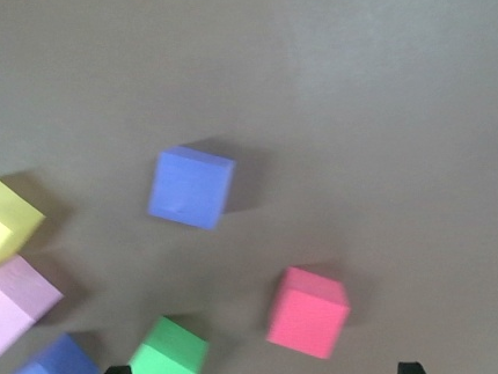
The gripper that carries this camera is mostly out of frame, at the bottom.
**Question:** What is the forward (approach-axis) distance from the jaw tips to the pink block near (312,306) in cm? Reply in plain English.
**Answer:** 26 cm in the pointing direction.

**Question:** So is the green block near (166,364) closer to the fingertips, or the purple cube near (191,187)? Reply in plain English.
**Answer:** Go with the purple cube.

**Question:** what sideways move puts the gripper in line with the pink block near (312,306) in cm? Reply in plain English.
**Answer:** That's 3 cm to the right.

